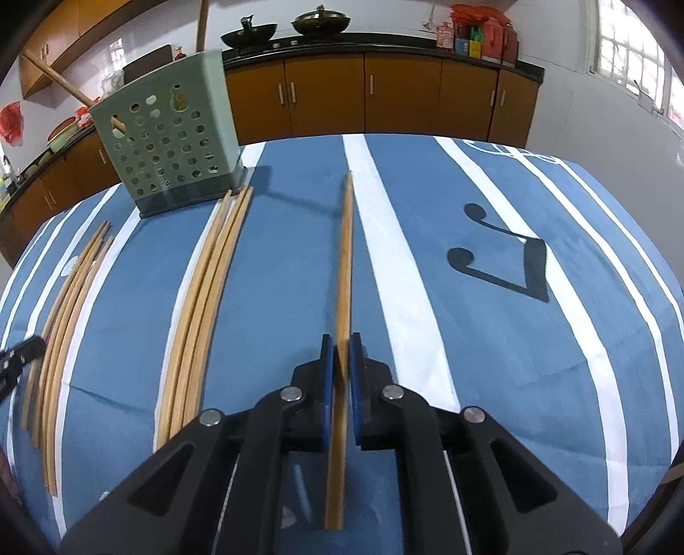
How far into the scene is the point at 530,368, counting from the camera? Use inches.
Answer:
Roughly 4.5 in.
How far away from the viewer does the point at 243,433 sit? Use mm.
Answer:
62 mm.
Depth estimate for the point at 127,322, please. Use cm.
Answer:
It's 14.1 cm away.
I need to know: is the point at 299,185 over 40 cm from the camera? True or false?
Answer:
false
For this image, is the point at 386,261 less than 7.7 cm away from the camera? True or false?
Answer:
false
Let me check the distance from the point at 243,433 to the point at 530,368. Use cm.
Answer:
14.6 cm or so.
